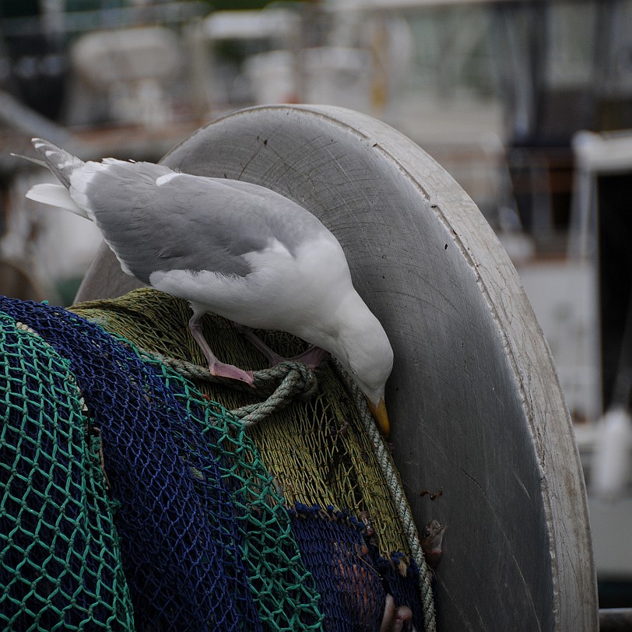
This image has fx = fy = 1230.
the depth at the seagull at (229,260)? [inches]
~60.2 in.
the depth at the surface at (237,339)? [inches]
~63.6 in.
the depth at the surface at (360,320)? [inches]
~58.5 in.
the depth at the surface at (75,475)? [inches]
~50.4 in.
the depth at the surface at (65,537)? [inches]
~49.0 in.
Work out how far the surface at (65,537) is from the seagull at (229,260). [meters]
~0.433 m.
